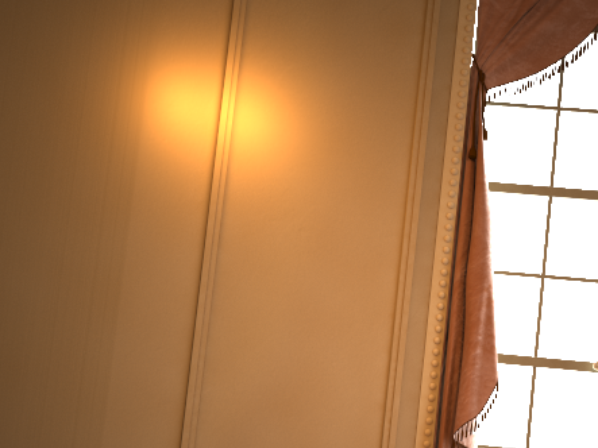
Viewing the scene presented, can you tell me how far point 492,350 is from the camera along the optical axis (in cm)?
385

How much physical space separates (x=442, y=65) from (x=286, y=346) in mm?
1112

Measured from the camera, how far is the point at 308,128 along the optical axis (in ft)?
13.4

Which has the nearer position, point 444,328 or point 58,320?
point 58,320

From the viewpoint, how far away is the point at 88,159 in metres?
3.83

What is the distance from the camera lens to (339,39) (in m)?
4.15

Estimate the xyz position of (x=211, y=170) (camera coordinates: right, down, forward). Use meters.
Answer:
(-0.28, -0.17, 3.97)

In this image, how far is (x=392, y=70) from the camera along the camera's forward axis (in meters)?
4.16

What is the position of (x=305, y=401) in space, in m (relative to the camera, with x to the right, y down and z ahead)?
(0.02, 0.58, 3.90)

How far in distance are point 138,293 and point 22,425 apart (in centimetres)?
54

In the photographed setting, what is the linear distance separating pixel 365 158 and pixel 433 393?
2.70 ft

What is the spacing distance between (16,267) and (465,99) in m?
1.59

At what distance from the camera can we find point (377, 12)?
4193 mm

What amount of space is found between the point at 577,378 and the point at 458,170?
2.78 feet

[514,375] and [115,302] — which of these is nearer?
[115,302]

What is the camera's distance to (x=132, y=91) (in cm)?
392

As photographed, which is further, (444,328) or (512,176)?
(512,176)

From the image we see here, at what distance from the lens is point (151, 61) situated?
3.96 m

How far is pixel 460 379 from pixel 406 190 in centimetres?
68

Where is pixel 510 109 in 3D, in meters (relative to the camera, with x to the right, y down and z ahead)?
(0.77, -0.41, 4.41)

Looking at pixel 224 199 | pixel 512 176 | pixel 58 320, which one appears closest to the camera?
pixel 58 320

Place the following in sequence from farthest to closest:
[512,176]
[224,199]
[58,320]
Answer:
[512,176]
[224,199]
[58,320]

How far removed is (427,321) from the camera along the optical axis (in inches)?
157
